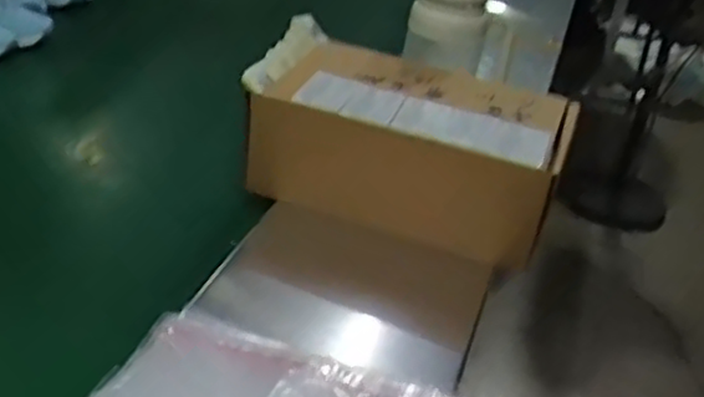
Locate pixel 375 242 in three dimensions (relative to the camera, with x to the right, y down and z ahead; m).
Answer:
(0.025, 0.047, 0.849)

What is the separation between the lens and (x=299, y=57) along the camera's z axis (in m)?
0.89

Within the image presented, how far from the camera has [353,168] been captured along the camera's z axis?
2.655 feet

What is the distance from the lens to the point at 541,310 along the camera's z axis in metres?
1.72

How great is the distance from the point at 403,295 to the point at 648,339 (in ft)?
3.75

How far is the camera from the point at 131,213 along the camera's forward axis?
80.9 cm

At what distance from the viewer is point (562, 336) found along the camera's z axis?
169.8 cm

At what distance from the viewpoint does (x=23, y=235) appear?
789 millimetres

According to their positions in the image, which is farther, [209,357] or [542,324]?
[542,324]

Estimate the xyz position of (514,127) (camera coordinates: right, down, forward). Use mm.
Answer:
(163, -71, 806)

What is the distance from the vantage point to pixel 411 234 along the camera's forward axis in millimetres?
830

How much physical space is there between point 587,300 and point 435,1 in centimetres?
102.8

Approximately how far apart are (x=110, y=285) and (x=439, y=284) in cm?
33.8

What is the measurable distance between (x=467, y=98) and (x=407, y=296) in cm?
23.3

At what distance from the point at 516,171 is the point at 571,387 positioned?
100.9 centimetres

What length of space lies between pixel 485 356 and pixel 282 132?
92.3cm

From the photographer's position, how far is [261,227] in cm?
87.3

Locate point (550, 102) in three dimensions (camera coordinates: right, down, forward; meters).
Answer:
(0.214, -0.103, 0.866)

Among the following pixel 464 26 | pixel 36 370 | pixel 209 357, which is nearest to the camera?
pixel 209 357

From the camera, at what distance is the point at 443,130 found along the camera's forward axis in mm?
827

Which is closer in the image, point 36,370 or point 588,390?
point 36,370

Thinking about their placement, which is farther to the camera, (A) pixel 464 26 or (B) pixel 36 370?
(A) pixel 464 26

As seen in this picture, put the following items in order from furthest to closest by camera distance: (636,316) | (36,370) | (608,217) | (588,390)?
(608,217) > (636,316) > (588,390) > (36,370)
